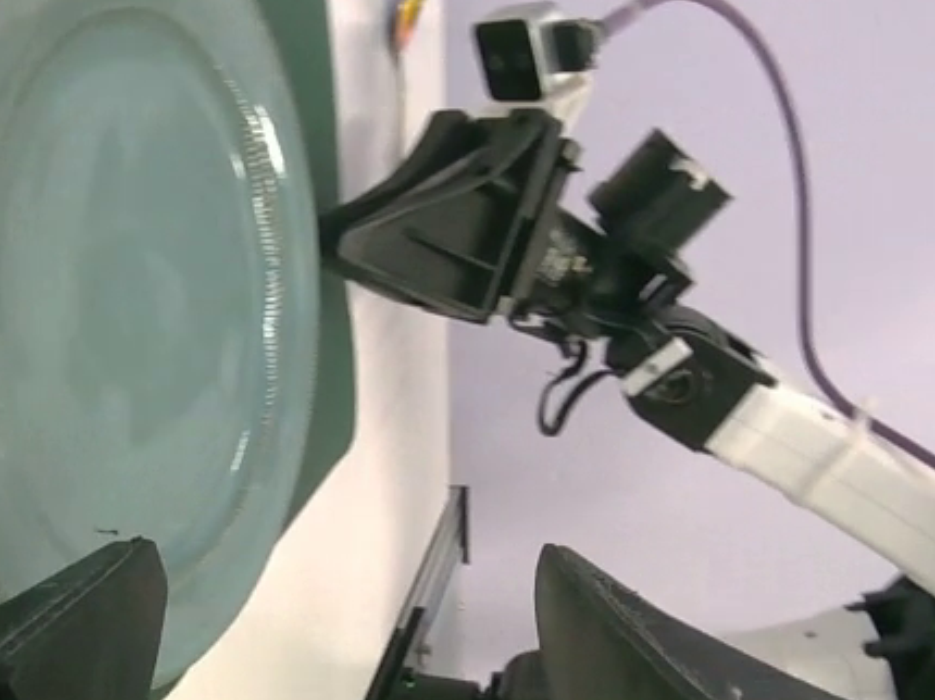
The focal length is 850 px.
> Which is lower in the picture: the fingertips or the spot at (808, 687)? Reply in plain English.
In the picture, the spot at (808, 687) appears lower than the fingertips.
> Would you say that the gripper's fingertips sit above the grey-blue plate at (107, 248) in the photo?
No.
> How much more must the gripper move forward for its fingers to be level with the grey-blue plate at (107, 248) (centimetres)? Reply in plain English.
The gripper's remaining advance to be level with the grey-blue plate at (107, 248) is 11.4 centimetres.
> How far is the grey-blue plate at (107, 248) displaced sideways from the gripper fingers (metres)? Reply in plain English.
The off-center distance of the grey-blue plate at (107, 248) from the gripper centerline is 0.071 metres to the left.
